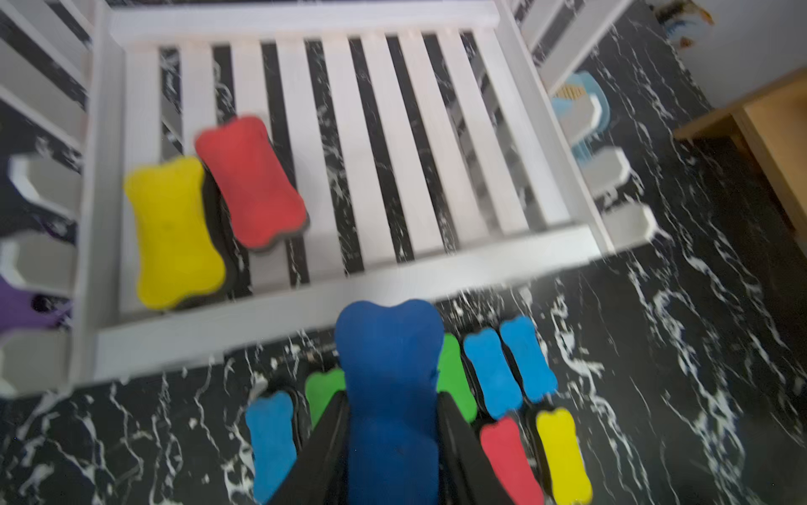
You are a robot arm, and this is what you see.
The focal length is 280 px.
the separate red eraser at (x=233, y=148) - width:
3.2 cm.
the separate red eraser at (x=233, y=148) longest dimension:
6.9 cm.
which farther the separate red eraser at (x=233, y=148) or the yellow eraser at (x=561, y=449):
The yellow eraser.
